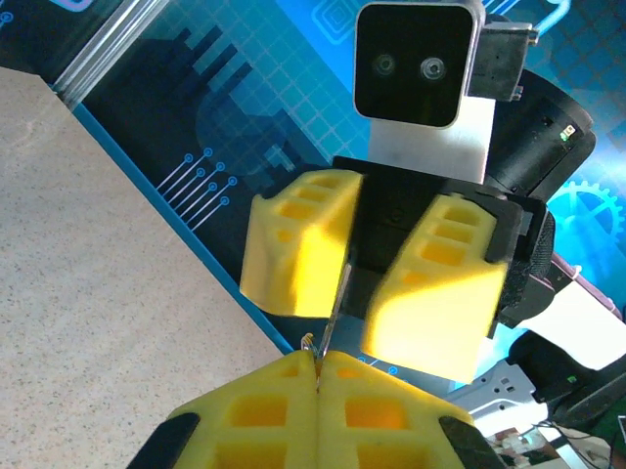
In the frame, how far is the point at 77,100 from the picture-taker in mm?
750

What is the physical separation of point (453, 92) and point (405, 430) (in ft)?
0.395

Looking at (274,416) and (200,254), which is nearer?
(274,416)

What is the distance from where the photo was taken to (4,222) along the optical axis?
0.431 meters

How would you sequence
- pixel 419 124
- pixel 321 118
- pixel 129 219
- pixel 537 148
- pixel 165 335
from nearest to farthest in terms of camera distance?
1. pixel 419 124
2. pixel 537 148
3. pixel 165 335
4. pixel 129 219
5. pixel 321 118

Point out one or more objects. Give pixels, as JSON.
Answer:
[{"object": "key", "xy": [338, 299]}]

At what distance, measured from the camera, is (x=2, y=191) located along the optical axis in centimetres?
45.6

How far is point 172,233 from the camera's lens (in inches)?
27.55

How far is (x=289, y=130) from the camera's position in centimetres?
71.4

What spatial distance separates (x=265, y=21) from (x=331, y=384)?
0.741 metres

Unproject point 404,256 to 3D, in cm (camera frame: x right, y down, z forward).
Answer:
(2.3, 0.6, 9.7)

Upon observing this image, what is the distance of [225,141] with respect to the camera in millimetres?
736

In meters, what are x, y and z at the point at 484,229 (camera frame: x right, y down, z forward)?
(0.050, -0.001, 0.110)

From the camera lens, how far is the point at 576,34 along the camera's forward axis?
611 mm

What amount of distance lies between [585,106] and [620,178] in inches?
5.43

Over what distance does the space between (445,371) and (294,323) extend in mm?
708

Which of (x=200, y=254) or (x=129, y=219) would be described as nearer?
(x=129, y=219)

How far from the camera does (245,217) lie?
2.485 ft
